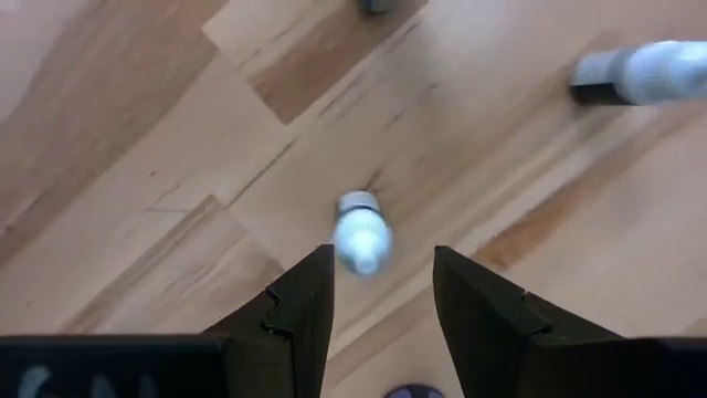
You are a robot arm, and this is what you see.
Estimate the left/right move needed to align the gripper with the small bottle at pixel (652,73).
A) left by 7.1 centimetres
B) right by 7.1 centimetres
B
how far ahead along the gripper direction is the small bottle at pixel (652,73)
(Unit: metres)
0.007 metres
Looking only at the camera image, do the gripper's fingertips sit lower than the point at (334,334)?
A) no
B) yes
A
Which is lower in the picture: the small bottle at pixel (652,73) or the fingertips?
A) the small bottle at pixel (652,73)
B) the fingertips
B
